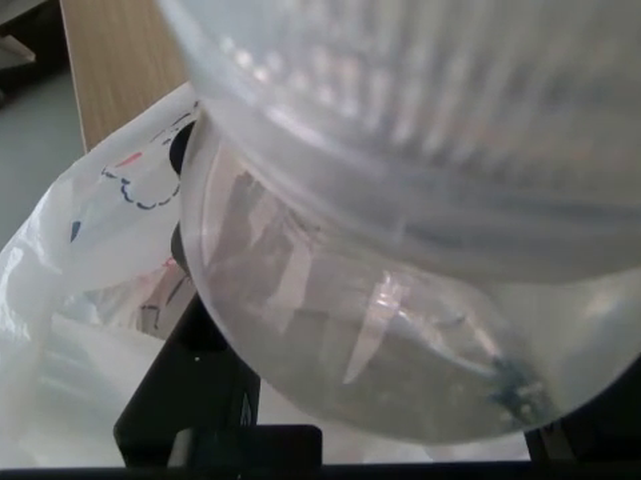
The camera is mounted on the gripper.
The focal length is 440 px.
Operator: Please report the distance between the lens and the point at (44, 102).
Robot: The camera's distance to the point at (44, 102) comes out to 1218mm.
Operator: Depth-wise, how much farther is the point at (34, 182) than the point at (147, 163)?
Robot: The difference in camera distance, the point at (34, 182) minus the point at (147, 163), is 876mm.
Operator: Length of the straight line joining the point at (102, 246) and the point at (147, 163)?
Robot: Straight-line distance, the point at (102, 246) to the point at (147, 163): 50mm.
Operator: Hey, which is nearer the camera, the point at (102, 246) or the point at (32, 46)?
Robot: Weighing the point at (102, 246) against the point at (32, 46) for camera distance, the nearer is the point at (102, 246).
Operator: I'd like the distance from the camera to the point at (16, 215).
Robot: The point at (16, 215) has a depth from the camera of 1070mm.
Operator: Please give distance of the point at (34, 182) from the point at (154, 259).
Robot: Taking depth into account, the point at (34, 182) and the point at (154, 259) are 1055mm apart.
Operator: distance camera the point at (154, 259)
Robot: The distance between the lens and the point at (154, 259) is 258mm.
